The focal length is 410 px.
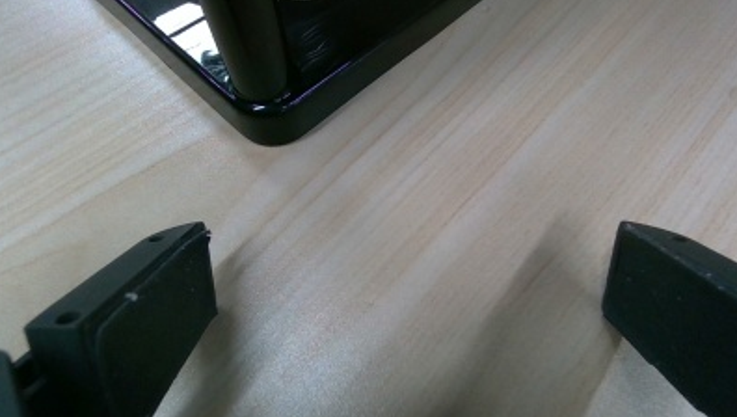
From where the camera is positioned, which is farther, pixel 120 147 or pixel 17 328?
pixel 120 147

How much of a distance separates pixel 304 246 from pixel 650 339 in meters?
0.077

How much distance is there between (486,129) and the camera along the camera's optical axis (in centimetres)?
12.0

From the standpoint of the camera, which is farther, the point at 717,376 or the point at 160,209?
the point at 160,209

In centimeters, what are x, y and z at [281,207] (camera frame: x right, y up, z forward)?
(-2.3, 0.0, 10.9)

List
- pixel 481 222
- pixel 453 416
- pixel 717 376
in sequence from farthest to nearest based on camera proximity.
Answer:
pixel 481 222 > pixel 453 416 > pixel 717 376

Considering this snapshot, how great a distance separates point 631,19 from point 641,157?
0.197ft

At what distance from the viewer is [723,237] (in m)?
0.105

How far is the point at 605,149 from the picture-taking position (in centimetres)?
11.8

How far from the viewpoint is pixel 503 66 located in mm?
132

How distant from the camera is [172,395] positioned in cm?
8.8

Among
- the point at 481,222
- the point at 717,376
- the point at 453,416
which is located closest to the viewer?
the point at 717,376

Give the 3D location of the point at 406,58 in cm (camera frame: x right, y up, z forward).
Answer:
(1.3, 4.9, 13.2)

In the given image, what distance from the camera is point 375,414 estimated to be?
3.42 inches

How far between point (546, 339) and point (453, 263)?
0.090ft

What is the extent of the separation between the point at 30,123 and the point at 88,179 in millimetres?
30

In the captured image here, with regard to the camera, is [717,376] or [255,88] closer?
[717,376]

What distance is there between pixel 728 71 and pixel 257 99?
0.150m

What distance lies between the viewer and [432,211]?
10.8cm

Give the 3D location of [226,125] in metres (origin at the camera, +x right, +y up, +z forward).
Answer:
(-0.042, 0.025, 0.121)

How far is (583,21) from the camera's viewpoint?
0.141 m

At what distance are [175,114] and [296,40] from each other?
0.141 ft

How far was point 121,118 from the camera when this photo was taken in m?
0.122
